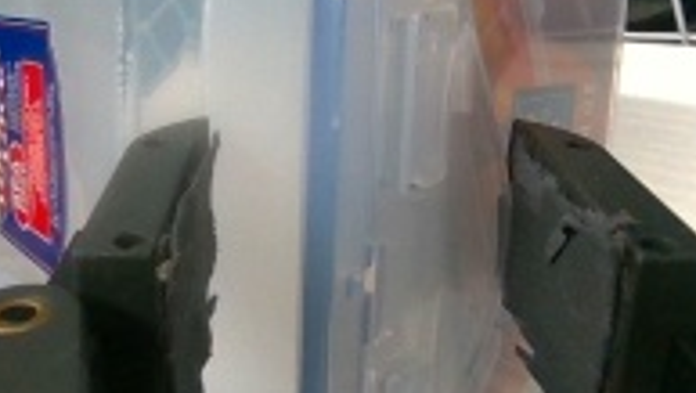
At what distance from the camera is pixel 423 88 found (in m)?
0.09

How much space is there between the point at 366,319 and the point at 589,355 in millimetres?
25

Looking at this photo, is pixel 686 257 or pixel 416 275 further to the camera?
pixel 416 275

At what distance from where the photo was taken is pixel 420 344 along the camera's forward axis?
10.0 centimetres

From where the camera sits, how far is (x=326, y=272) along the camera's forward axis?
0.293 feet

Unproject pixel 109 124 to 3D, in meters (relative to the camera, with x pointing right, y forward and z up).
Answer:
(-0.048, 0.155, 0.015)

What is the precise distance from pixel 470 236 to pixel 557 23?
0.144ft

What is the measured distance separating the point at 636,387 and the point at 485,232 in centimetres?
3.3

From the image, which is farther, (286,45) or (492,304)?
(492,304)

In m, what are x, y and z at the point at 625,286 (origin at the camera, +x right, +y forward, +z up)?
(0.026, 0.077, -0.008)

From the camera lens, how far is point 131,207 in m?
0.08

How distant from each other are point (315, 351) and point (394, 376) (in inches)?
0.47

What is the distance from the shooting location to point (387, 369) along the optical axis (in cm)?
9.7

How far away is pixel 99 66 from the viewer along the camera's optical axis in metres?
0.15

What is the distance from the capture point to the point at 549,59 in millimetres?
128

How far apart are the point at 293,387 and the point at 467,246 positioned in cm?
2.9

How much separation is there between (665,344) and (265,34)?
5.3 cm

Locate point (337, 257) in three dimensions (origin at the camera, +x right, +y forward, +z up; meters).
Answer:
(-0.001, 0.089, -0.007)

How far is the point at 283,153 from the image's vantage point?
0.304 ft

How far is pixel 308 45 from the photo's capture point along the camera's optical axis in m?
0.09
